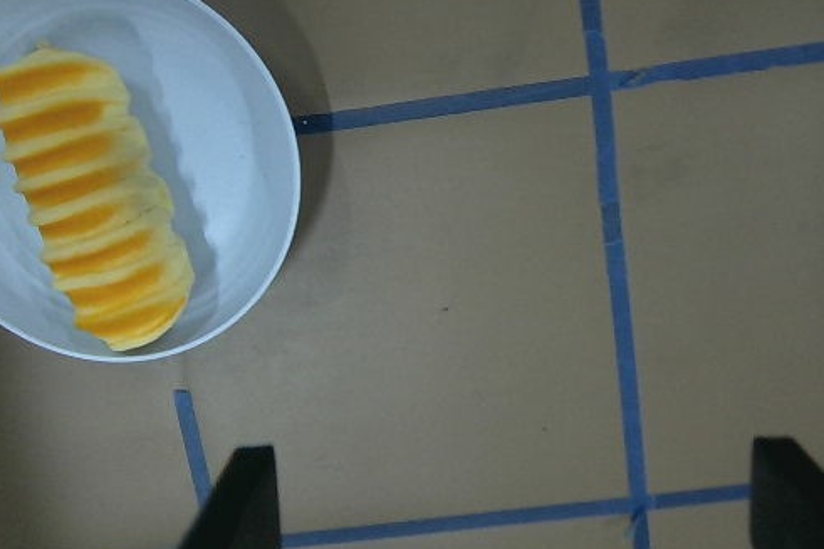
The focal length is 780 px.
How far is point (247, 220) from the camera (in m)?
0.41
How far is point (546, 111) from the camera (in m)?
0.40
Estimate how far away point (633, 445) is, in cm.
43.7
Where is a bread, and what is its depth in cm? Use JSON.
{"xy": [76, 148], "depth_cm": 36.7}
